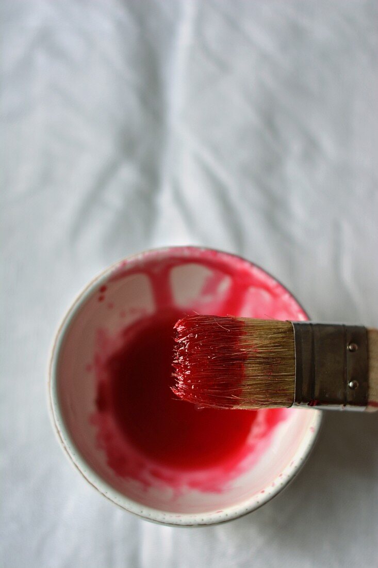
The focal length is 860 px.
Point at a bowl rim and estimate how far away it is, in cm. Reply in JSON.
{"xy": [101, 482], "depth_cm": 37.1}
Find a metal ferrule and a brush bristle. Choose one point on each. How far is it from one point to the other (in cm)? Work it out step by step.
Metal ferrule: pixel (330, 365), depth ≈ 35.0 cm
Brush bristle: pixel (234, 362), depth ≈ 35.9 cm
Difference across the image ≈ 3.8 cm
Depth difference = 35.9 − 35.0 = 0.9 cm
Straight-line distance = √(difference across the image² + depth difference²) = √(3.8² + 0.9²) = 3.9 cm
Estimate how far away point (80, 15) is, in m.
0.491
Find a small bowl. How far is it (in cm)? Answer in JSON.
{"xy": [135, 305], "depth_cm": 43.2}
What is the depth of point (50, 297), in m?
0.444
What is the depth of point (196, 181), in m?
0.463
